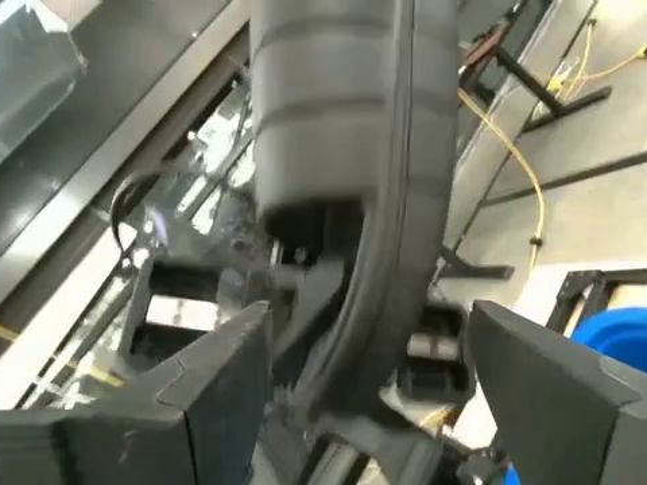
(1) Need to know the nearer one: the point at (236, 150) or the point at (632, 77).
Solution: In the comparison between the point at (236, 150) and the point at (632, 77), the closer to the camera is the point at (632, 77).
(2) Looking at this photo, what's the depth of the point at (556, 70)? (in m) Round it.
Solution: The distance between the camera and the point at (556, 70) comes out to 3.3 m.
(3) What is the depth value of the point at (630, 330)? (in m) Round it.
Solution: The distance between the camera and the point at (630, 330) comes out to 0.3 m.
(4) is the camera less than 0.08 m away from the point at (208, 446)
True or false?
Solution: True.
